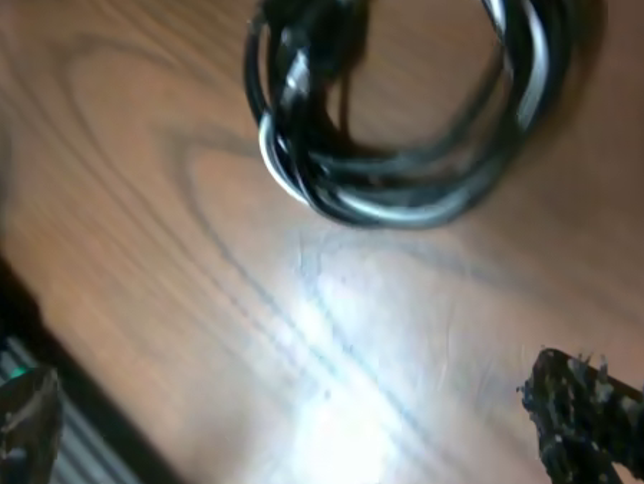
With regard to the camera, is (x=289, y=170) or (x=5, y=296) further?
(x=5, y=296)

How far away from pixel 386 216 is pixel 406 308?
0.140 feet

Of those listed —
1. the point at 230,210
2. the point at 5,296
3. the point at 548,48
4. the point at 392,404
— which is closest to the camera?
the point at 548,48

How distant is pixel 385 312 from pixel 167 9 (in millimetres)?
195

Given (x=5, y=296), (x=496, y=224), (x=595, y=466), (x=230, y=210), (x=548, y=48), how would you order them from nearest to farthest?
(x=595, y=466) < (x=548, y=48) < (x=496, y=224) < (x=230, y=210) < (x=5, y=296)

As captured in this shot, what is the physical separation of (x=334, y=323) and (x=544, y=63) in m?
0.14

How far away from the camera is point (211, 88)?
236 millimetres

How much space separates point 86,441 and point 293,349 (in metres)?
0.15

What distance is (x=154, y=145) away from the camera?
254 millimetres

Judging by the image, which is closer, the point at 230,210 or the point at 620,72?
the point at 620,72

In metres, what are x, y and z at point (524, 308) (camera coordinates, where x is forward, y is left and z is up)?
(0.190, -0.079, -0.026)

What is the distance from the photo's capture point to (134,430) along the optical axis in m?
0.28

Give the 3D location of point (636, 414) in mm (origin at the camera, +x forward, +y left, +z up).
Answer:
(74, -47, -26)

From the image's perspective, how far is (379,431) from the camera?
0.22 metres

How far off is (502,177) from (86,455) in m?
0.28

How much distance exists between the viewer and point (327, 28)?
19.7 cm

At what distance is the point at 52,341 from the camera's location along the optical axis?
0.30m

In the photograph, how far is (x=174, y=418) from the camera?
0.27 metres

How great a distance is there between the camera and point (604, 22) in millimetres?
171

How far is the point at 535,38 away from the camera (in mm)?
169

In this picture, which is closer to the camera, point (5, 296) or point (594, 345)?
point (594, 345)

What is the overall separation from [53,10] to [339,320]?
0.851 feet

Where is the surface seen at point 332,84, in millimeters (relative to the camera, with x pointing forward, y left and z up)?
(211, -4, 72)
